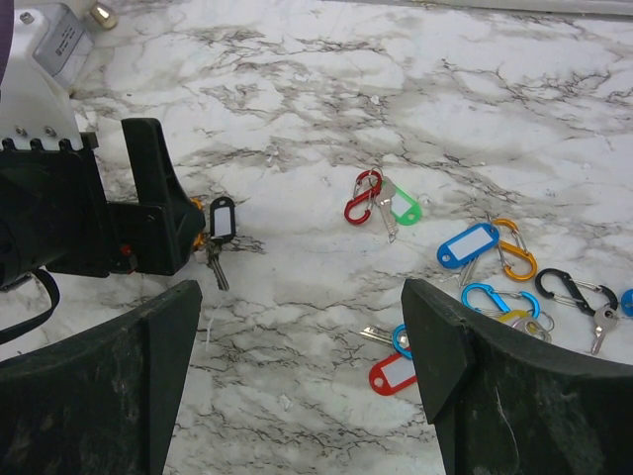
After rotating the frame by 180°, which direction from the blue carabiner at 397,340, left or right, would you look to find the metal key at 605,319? left
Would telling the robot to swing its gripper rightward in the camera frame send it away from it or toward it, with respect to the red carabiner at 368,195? toward it
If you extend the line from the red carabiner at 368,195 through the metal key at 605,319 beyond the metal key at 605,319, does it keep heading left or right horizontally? right
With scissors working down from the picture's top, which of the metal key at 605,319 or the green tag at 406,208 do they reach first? the green tag
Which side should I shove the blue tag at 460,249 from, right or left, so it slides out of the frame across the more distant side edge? right
